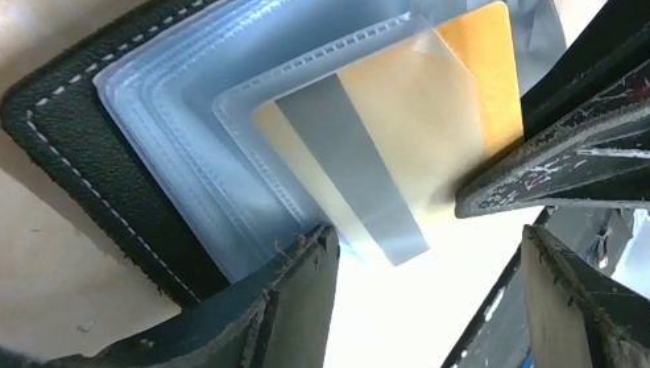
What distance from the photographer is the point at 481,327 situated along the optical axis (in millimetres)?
250

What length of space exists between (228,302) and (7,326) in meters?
0.044

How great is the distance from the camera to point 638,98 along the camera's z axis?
0.123 m

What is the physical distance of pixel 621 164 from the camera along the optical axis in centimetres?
15.4

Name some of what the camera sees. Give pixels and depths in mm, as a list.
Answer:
- open holder (69, 132): 104 mm
- gold card (412, 132): 137 mm

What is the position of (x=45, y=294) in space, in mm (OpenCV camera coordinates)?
(-51, 20, 117)

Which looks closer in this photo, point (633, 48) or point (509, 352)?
point (633, 48)

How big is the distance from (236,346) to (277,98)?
2.34 inches

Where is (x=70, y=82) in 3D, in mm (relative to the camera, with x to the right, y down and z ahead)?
(-41, -17, 102)

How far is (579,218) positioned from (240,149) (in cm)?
24.1

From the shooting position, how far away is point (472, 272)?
23.4cm

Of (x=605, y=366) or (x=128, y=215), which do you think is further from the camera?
(x=128, y=215)

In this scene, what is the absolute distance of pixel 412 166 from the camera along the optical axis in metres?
0.143

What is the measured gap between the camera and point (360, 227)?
15.3cm

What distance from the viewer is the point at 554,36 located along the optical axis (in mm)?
183

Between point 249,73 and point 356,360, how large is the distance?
4.34 inches

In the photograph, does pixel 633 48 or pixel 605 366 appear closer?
pixel 605 366

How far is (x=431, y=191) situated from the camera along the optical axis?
151mm
